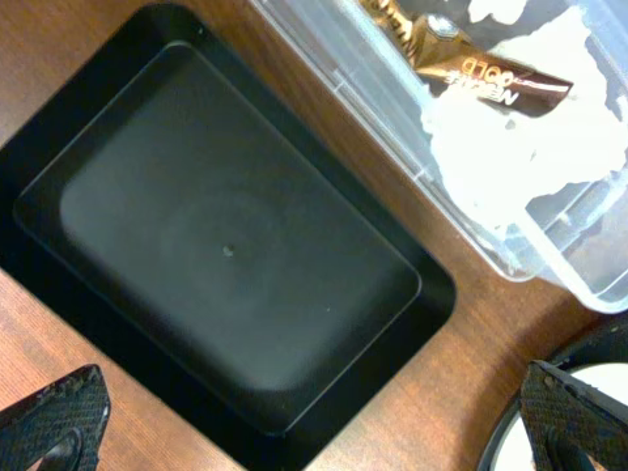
How far is the shallow black tray at pixel 164,207 from the end effector fingertips? [cm]

22.9 cm.

